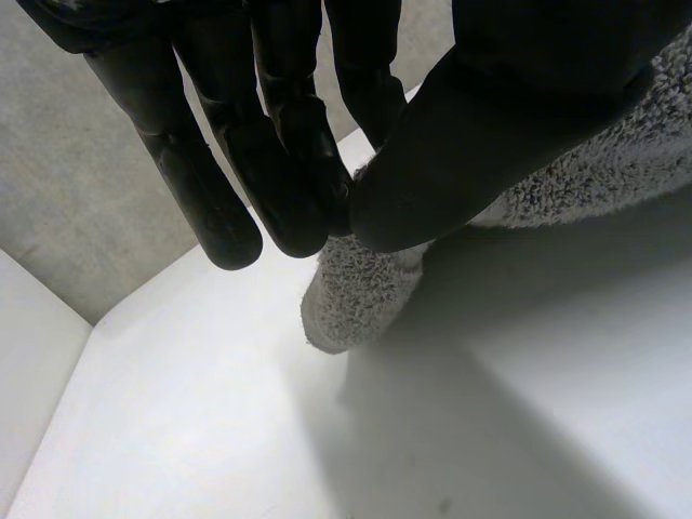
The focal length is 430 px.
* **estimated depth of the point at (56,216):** 0.610 m
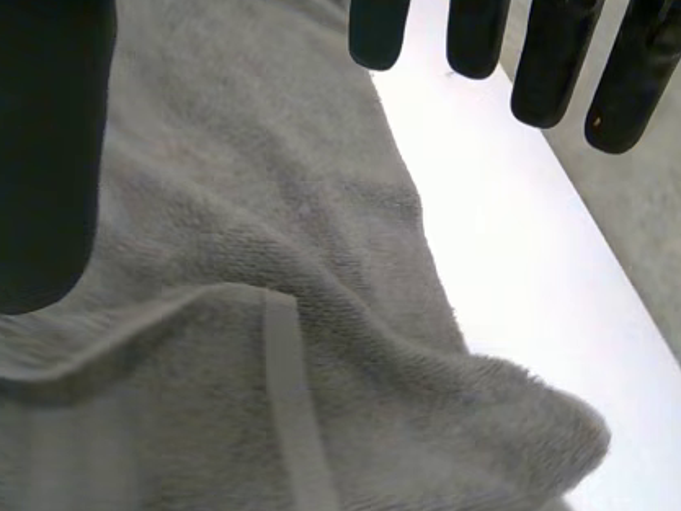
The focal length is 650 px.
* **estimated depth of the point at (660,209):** 0.596 m
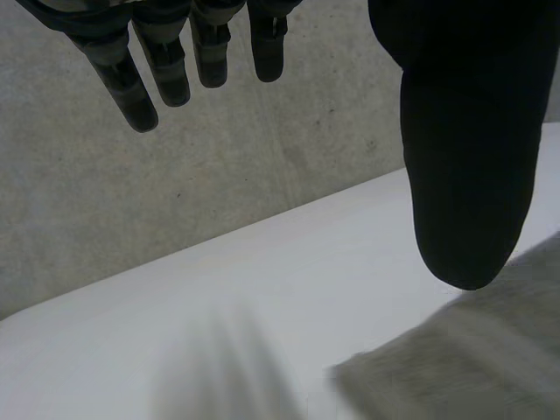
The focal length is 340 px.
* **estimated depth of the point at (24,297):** 0.583 m
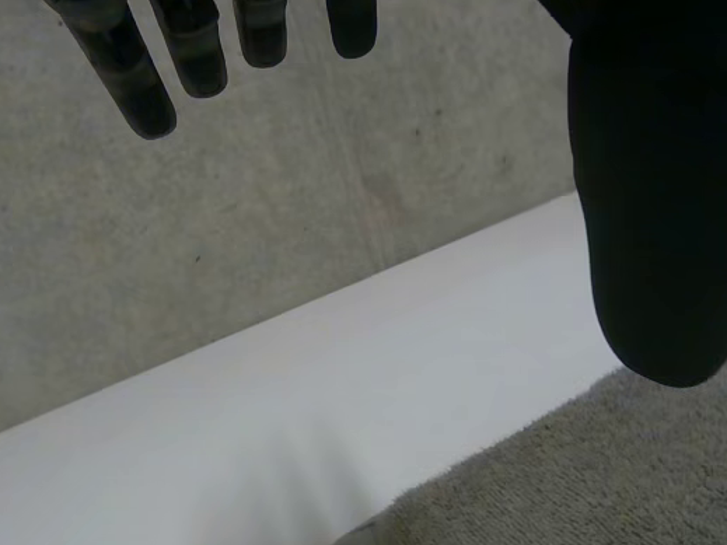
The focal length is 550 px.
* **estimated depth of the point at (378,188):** 0.698 m
